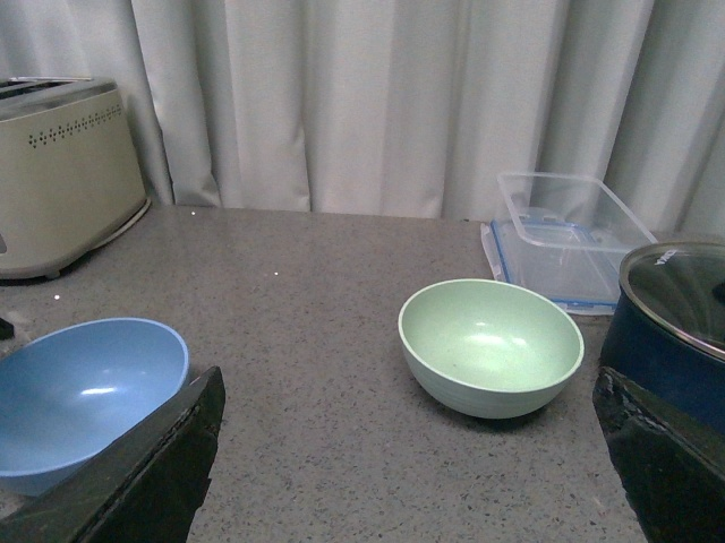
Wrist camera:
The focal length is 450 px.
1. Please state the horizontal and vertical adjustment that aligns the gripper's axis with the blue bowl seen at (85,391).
22.5 centimetres to the left; 18.3 centimetres down
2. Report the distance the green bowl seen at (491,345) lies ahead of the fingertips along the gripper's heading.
around 23.7 centimetres
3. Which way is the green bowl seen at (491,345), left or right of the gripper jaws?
right
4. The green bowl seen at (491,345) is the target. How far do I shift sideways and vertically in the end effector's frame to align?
10.4 centimetres to the right; 18.1 centimetres down
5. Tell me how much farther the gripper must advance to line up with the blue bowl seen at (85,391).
around 18.1 centimetres
